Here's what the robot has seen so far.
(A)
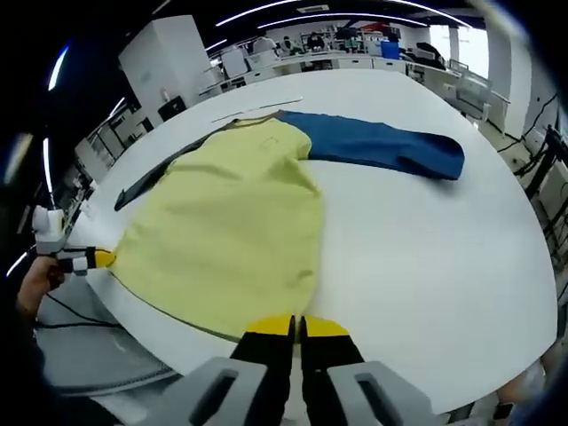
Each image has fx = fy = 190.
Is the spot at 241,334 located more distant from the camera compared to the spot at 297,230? no
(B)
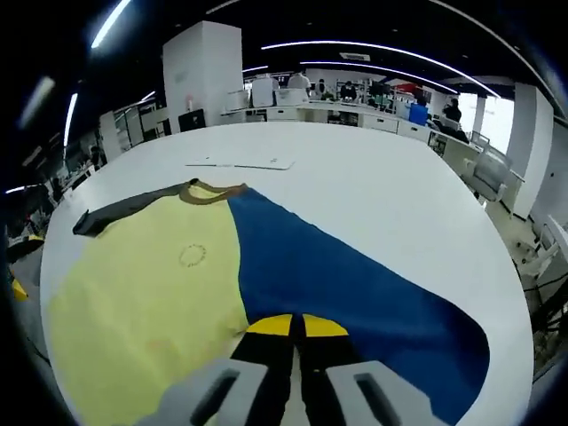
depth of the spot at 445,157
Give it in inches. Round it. approximately 86 inches
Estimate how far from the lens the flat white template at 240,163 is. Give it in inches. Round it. approximately 15 inches
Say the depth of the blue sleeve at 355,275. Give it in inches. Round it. approximately 6 inches
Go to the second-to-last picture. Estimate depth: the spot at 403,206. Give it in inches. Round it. approximately 6 inches
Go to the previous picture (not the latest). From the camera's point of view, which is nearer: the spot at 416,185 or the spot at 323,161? the spot at 416,185
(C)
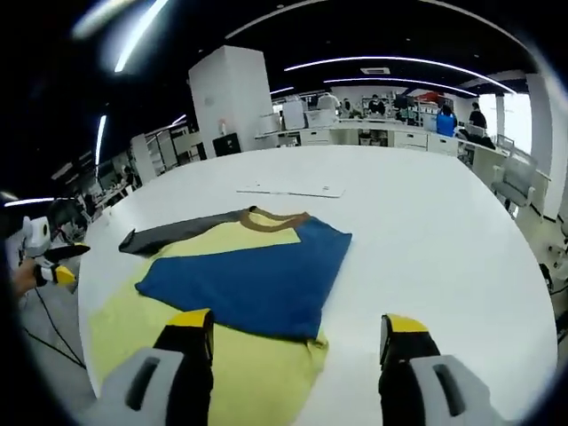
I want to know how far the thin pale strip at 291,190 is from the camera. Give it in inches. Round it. approximately 18 inches
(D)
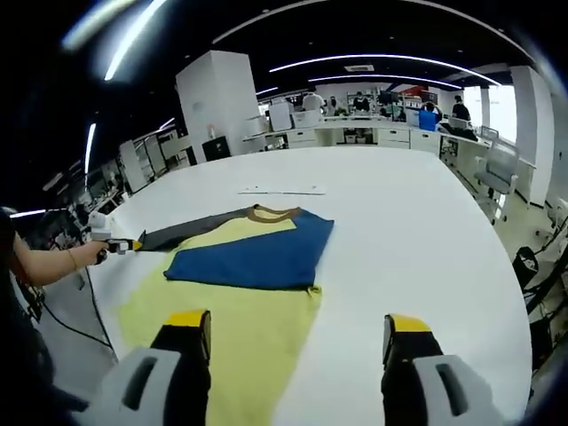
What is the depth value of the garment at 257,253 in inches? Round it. approximately 13 inches
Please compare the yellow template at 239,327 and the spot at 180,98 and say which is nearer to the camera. the yellow template at 239,327
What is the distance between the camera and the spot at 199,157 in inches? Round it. approximately 113 inches
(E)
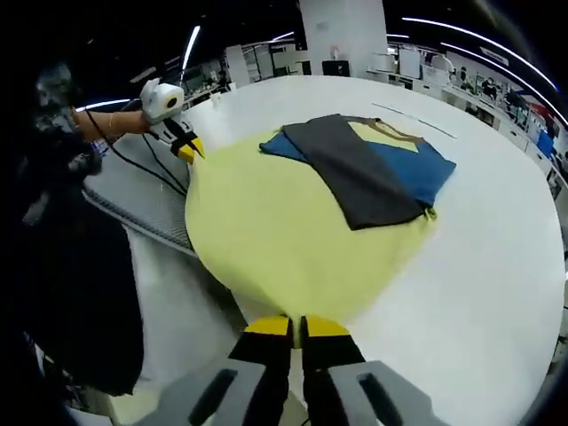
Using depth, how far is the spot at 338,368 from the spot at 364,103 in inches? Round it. approximately 26 inches
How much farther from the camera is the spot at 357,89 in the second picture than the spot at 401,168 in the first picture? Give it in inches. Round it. 148 inches
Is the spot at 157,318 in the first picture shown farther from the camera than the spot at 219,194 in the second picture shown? no
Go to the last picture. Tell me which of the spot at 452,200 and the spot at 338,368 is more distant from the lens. the spot at 452,200
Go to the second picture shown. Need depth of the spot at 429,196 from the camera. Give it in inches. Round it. approximately 11 inches
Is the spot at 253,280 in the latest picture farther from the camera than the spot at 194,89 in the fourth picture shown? no
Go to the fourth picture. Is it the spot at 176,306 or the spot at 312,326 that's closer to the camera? the spot at 312,326
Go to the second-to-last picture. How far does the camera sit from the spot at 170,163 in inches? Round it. approximately 198 inches
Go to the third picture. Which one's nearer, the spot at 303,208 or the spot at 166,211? the spot at 303,208
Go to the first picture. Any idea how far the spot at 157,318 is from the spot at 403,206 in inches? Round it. approximately 11 inches
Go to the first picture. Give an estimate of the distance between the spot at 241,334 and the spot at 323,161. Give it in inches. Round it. approximately 8 inches
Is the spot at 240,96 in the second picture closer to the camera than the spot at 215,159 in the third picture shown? no
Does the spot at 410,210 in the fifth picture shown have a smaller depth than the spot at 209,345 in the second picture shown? no
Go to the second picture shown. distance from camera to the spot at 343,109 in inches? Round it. approximately 70 inches
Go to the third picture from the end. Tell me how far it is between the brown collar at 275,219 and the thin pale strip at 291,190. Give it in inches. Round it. approximately 6 inches
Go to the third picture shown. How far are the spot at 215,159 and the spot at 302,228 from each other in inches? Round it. approximately 47 inches
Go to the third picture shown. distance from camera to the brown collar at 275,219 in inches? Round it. approximately 13 inches
